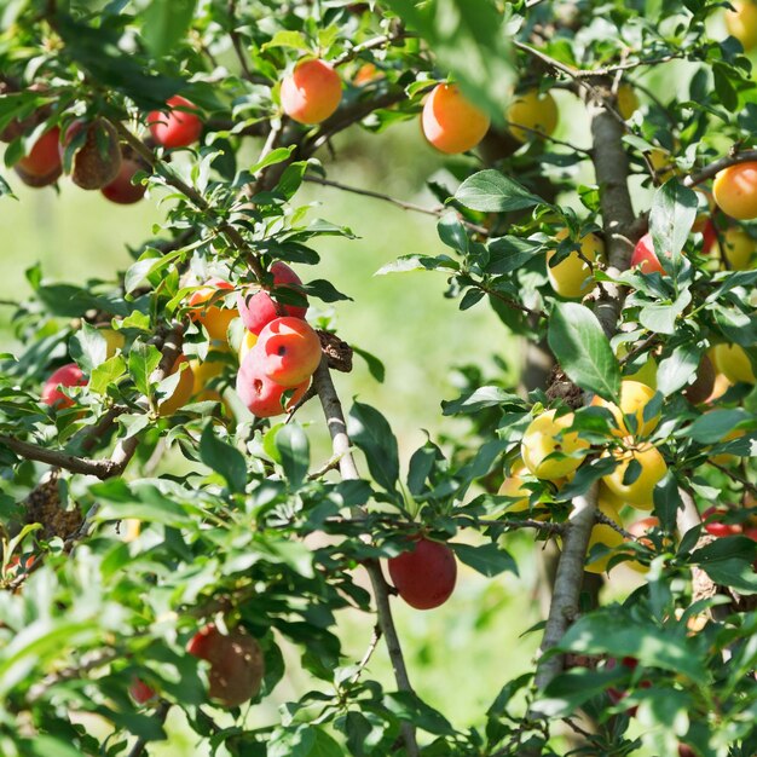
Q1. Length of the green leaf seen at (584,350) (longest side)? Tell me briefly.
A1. About 5.6 cm, I think.

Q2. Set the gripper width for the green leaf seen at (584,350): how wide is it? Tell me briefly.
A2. About 2.6 cm, judging by the image.

